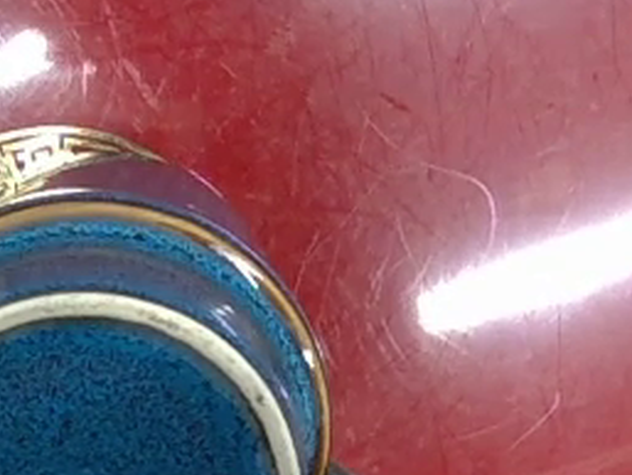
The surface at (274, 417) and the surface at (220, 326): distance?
1.2 centimeters

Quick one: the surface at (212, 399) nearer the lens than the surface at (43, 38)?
yes

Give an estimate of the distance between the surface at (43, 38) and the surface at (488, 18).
8.0 centimeters

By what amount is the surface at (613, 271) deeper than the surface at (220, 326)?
9.3 centimeters

